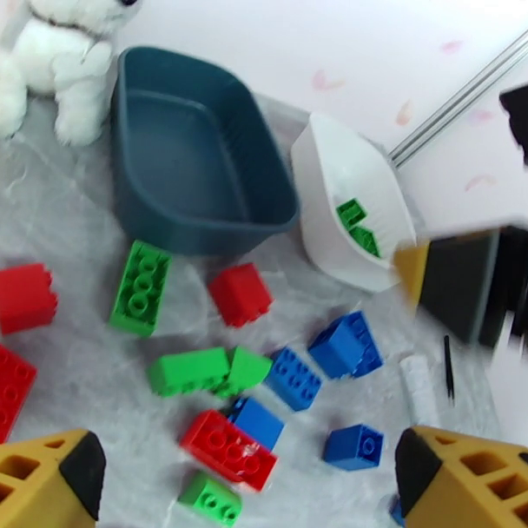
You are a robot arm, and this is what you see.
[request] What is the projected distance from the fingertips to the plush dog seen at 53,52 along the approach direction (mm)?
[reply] Approximately 211 millimeters
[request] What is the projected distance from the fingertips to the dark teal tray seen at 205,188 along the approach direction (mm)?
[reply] Approximately 302 millimeters
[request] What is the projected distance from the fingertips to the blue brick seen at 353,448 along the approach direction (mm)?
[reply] Approximately 109 millimeters
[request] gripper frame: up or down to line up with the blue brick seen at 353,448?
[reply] Down
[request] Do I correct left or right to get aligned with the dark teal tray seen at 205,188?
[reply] Left
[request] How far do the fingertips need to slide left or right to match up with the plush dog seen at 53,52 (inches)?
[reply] 6 inches left
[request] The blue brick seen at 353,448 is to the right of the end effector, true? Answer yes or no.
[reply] Yes
